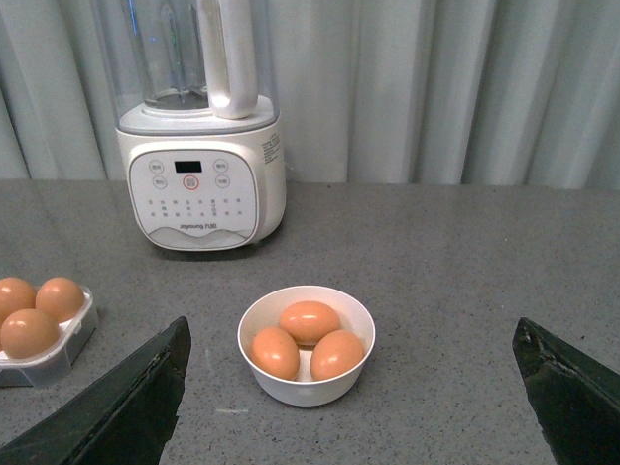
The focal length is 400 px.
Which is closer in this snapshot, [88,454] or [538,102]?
[88,454]

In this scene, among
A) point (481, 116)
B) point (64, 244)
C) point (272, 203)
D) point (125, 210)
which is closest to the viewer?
point (272, 203)

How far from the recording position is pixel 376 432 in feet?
1.01

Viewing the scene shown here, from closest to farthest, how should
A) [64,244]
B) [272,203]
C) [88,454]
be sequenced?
1. [88,454]
2. [272,203]
3. [64,244]

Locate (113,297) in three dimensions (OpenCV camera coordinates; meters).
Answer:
(-0.227, 0.076, 0.455)

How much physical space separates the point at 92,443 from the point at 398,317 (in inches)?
15.14

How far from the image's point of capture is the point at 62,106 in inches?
27.04

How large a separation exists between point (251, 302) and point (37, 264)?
307mm

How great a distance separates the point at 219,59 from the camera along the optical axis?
17.49 inches

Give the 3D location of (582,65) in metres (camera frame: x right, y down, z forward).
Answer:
(0.453, -0.277, 0.652)

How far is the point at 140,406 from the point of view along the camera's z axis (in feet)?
0.25

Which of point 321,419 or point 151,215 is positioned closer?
point 321,419

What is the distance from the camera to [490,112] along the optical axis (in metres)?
0.71

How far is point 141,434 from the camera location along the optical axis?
77 millimetres

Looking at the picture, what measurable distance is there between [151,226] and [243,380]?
0.24 metres

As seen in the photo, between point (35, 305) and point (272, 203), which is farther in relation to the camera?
point (272, 203)

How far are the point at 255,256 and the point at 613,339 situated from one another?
0.41m

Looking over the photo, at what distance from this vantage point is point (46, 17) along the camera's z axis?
61.7 centimetres

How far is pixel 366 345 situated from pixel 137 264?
331 mm

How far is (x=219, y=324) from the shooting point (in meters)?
0.41

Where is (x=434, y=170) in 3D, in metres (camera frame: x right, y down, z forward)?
(0.238, -0.120, 0.756)

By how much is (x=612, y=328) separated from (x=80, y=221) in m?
0.72

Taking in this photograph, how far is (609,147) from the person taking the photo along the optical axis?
0.70 metres
